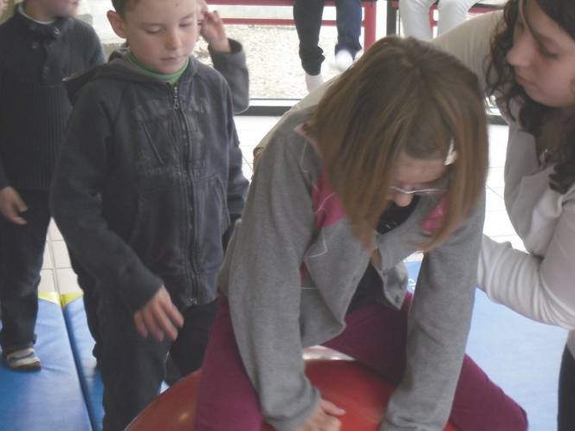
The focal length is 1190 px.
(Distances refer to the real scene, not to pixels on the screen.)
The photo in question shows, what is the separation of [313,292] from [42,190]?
70.3 inches

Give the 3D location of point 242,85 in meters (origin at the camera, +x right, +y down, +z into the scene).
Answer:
(-0.11, -0.32, 2.95)

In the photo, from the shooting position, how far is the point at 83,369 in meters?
3.69

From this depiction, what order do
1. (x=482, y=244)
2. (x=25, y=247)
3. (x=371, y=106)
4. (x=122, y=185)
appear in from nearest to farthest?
(x=371, y=106)
(x=482, y=244)
(x=122, y=185)
(x=25, y=247)

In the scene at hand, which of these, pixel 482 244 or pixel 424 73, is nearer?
pixel 424 73

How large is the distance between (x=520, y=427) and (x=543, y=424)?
133 cm

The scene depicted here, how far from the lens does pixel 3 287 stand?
366 centimetres

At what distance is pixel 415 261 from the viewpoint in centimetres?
453

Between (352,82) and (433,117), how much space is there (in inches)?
5.1

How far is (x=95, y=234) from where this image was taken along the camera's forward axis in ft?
8.23

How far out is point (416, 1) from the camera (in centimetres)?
601

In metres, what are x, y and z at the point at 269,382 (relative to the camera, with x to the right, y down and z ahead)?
(-0.03, 0.25, 1.82)

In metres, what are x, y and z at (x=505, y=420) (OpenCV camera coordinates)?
(0.37, 0.35, 2.05)

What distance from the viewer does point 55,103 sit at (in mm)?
3372

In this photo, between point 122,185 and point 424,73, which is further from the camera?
point 122,185

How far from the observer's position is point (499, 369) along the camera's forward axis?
366 cm

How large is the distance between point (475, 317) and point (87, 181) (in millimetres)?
1800

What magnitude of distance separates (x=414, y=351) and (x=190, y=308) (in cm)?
91

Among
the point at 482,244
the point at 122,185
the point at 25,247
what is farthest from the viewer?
the point at 25,247

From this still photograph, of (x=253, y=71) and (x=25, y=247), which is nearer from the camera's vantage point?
(x=25, y=247)

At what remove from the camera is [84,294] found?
3252 mm

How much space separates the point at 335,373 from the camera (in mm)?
2009

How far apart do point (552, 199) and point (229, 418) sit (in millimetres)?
595
